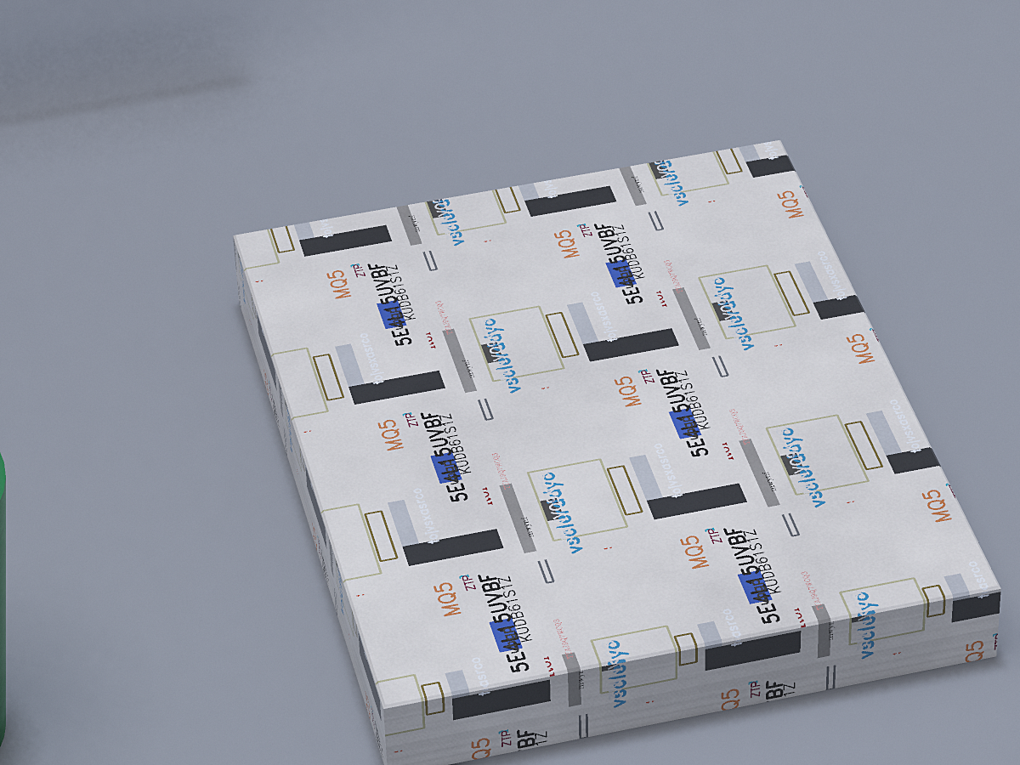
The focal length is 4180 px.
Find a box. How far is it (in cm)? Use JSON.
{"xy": [604, 456], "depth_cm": 126.4}
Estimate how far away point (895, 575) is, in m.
1.222
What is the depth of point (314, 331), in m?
1.313
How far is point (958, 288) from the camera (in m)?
1.366
